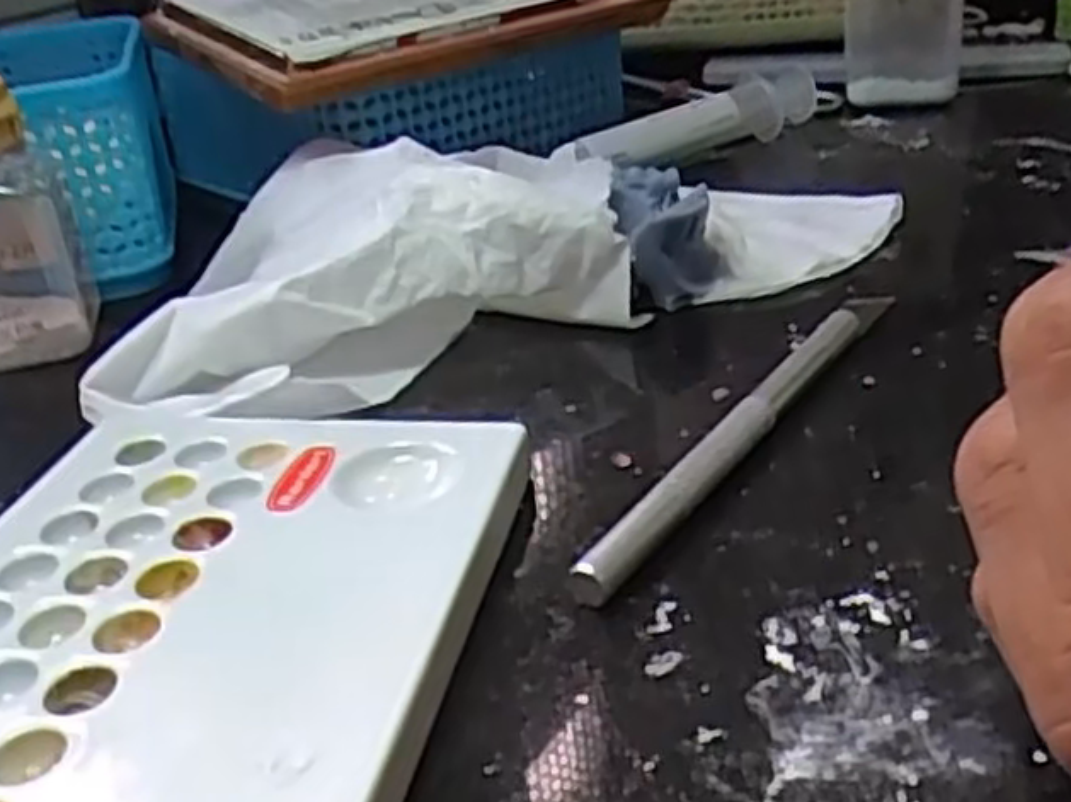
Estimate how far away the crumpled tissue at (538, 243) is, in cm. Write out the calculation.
Endpoints: (79, 401), (901, 201)
Physical size ≈ 22.8 cm
Size in pixels = √((901 - 79)² + (401 - 201)²) = 846 px
Focal length ≈ 1180 px
Distance = focal length × physical size / size in pixels = 1180 × 22.8 / 846 = 31.8 cm
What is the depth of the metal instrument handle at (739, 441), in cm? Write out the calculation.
Endpoints: (573, 600), (877, 296)
Physical size ≈ 8.9 cm
Size in pixels = √((877 - 573)² + (600 - 296)²) = 430 px
Distance = focal length × physical size / size in pixels = 1180 × 8.9 / 430 = 24.4 cm
